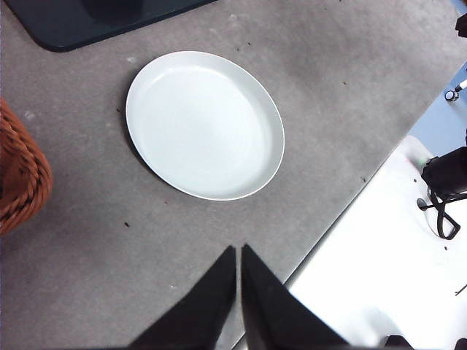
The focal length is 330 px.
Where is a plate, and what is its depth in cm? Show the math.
Pixel: (205, 124)
Edges: (134, 79), (276, 173)
Span in pixels = √((276 - 134)² + (173 - 79)²) = 170 px
Real span ≈ 18.8 cm
Distance from the camera = focal length × real span / span in pixels = 330 × 18.8 / 170 = 36.5 cm
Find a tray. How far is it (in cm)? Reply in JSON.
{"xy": [66, 25], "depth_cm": 35.4}
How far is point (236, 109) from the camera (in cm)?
41.3
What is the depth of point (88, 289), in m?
0.28
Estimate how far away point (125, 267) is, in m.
0.30
